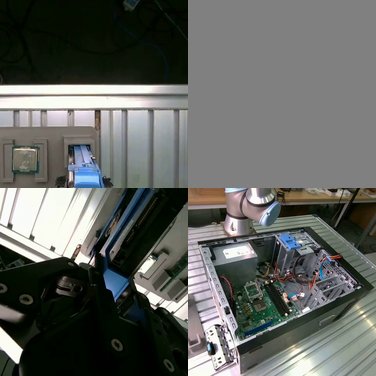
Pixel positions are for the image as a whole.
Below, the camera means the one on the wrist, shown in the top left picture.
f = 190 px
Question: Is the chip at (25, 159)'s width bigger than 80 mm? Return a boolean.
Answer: False

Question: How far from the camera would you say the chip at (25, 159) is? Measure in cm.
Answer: 25.7 cm.

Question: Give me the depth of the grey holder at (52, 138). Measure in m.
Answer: 0.268 m.

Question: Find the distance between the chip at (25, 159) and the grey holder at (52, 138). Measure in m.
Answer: 0.046 m.

